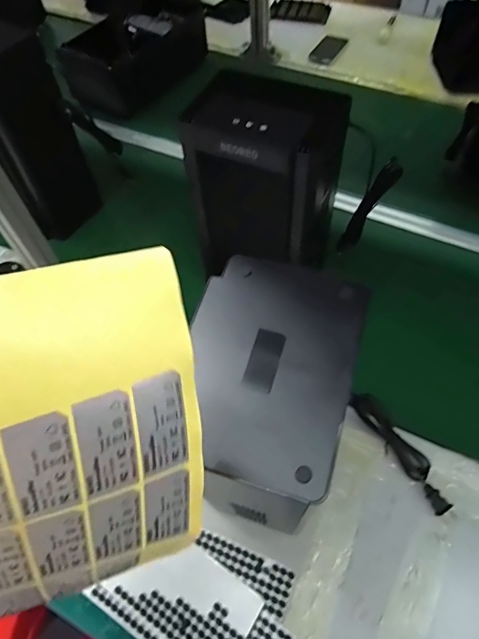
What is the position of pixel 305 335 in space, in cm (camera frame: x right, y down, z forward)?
(5.6, 1.3, 37.8)

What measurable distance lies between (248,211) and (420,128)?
24.80 inches

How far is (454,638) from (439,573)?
0.069 meters

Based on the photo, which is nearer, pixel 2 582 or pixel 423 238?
pixel 2 582

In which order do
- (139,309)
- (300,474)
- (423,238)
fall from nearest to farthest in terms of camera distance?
(139,309)
(300,474)
(423,238)

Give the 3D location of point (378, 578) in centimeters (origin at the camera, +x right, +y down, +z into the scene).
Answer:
(18.1, 33.8, 58.5)

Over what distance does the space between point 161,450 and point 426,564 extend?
536 mm

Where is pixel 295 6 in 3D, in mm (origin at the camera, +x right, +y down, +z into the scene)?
(171, -949, 1357)

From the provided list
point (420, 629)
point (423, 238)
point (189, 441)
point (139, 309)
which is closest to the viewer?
point (139, 309)

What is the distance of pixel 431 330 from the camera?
96.4 centimetres

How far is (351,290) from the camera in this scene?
1.301 ft

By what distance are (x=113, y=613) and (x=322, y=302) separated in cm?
49.7

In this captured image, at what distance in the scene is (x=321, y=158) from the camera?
1.855ft

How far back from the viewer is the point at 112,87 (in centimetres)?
106.8

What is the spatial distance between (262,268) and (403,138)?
32.77 inches

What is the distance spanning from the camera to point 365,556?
1.956 ft

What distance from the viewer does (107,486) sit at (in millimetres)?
205

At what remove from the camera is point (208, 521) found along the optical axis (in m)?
0.625

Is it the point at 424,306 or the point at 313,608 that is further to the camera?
the point at 424,306

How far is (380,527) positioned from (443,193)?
0.705 m

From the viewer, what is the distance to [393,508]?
622 mm

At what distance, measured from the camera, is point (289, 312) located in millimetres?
389

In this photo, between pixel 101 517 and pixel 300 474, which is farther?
pixel 300 474
